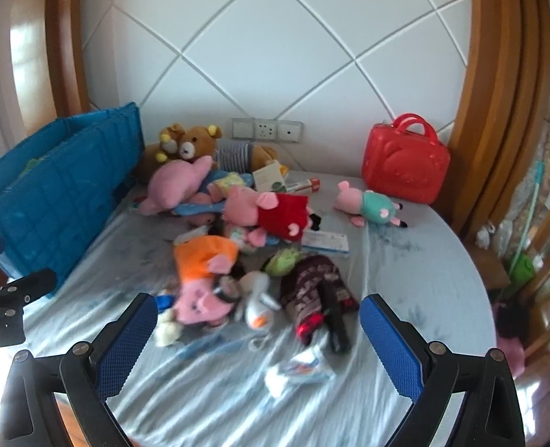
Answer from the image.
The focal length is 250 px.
What depth would a depth sensor at the camera report for point (x=163, y=370)?
35 cm

Is distance camera to point (x=360, y=105) smaller than 47 cm?
no

What's the depth of point (x=201, y=55) in this frame?
68 cm

How far does point (x=294, y=134) lie from the point of view of this shot?
86 cm

What is the depth value of point (x=89, y=302)?
43 cm

From where this photo was taken, how far away is point (x=313, y=171)?
96 cm

What's the range from the camera to point (x=467, y=267)?
58 cm

